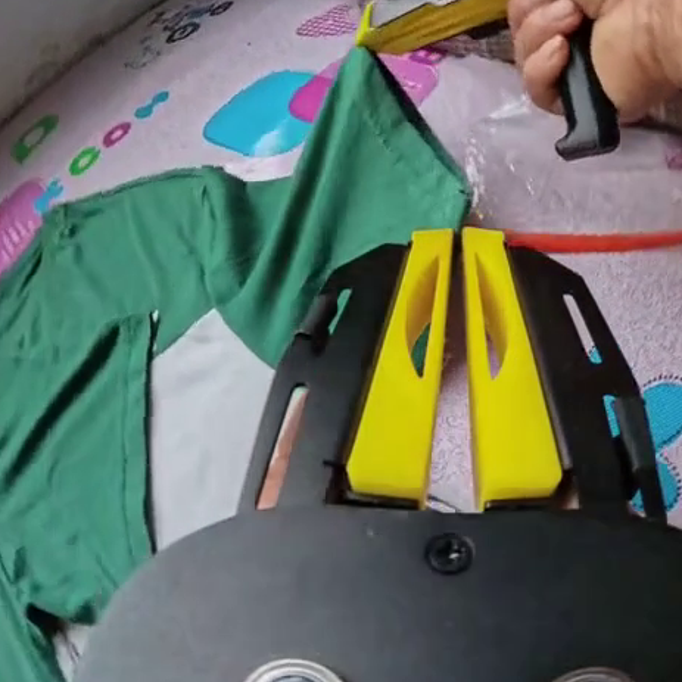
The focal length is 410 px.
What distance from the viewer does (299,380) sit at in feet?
0.278

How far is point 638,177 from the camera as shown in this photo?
0.216 metres

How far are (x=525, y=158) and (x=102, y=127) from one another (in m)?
0.433

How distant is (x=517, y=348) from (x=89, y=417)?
25.1 centimetres

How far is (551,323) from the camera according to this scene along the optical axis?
82mm

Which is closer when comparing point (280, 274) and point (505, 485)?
point (505, 485)

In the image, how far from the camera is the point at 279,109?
326 mm

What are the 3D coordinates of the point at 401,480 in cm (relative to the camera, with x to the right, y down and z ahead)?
(0.9, 2.4, 6.9)

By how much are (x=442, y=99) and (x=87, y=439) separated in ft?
1.158

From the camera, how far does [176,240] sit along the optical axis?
0.275m

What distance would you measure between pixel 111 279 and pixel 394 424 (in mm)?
269

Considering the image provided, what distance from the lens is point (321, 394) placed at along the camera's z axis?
3.21 inches

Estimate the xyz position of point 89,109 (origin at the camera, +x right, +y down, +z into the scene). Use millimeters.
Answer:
(-324, -251, 411)

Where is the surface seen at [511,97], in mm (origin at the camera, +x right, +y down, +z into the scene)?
(129, -188, 264)

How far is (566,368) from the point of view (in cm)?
7.4

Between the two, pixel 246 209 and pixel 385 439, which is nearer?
pixel 385 439

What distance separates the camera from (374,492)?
0.227 ft

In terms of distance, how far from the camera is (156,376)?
23.7 cm

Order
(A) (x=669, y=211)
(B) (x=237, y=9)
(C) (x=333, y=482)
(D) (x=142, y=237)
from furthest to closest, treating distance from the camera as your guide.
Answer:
(B) (x=237, y=9)
(D) (x=142, y=237)
(A) (x=669, y=211)
(C) (x=333, y=482)

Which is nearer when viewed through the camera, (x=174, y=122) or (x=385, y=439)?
(x=385, y=439)

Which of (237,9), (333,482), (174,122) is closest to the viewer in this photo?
(333,482)

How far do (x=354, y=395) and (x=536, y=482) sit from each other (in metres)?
0.036

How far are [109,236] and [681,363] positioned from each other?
0.390 metres
